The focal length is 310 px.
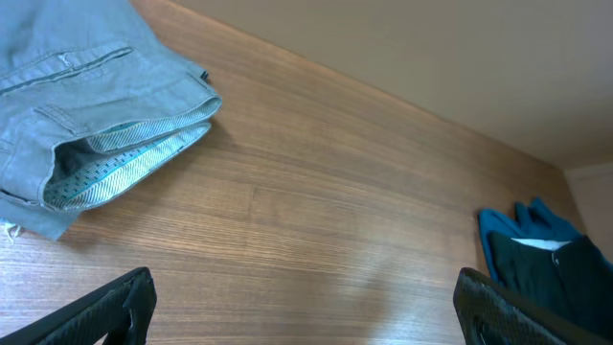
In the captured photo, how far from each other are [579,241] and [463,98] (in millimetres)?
457

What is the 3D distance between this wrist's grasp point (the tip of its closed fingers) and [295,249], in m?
0.334

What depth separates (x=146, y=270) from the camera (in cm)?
9.1

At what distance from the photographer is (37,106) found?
0.820 feet

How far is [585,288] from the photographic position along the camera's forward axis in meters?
0.665

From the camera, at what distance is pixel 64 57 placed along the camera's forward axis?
30.5cm

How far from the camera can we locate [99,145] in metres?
0.277

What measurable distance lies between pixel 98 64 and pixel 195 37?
0.654ft

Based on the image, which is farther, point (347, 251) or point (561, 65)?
point (561, 65)

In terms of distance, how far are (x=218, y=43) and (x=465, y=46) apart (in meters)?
0.426

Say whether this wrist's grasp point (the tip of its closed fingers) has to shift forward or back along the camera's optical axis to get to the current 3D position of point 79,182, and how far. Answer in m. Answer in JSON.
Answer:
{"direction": "forward", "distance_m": 0.180}

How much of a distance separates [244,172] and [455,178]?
46.0 cm

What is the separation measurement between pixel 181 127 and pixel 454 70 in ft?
1.686

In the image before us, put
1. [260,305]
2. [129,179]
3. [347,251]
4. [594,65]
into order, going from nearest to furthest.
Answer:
[129,179]
[260,305]
[347,251]
[594,65]

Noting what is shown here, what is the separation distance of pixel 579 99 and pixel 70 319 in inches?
34.58

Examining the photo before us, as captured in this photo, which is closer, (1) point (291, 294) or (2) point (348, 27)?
(1) point (291, 294)

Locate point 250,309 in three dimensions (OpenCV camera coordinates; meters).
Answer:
(-0.067, 0.160, 0.364)

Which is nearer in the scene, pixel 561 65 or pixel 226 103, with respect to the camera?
pixel 226 103

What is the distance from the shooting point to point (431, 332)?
472mm

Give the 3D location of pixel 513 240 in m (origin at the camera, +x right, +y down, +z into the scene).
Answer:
(0.425, 0.138, 0.635)

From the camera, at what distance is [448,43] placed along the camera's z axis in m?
0.542

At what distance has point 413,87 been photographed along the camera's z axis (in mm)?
644

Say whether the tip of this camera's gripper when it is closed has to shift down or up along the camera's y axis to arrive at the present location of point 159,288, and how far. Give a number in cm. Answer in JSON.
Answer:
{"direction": "down", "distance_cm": 9.0}

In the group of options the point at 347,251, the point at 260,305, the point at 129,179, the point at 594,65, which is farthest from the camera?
the point at 594,65

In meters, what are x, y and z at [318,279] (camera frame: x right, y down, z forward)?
(0.015, 0.143, 0.419)

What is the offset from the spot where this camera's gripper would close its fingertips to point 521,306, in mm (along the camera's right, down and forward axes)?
(48, -4, -27)

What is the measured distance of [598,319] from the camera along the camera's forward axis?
2.082 ft
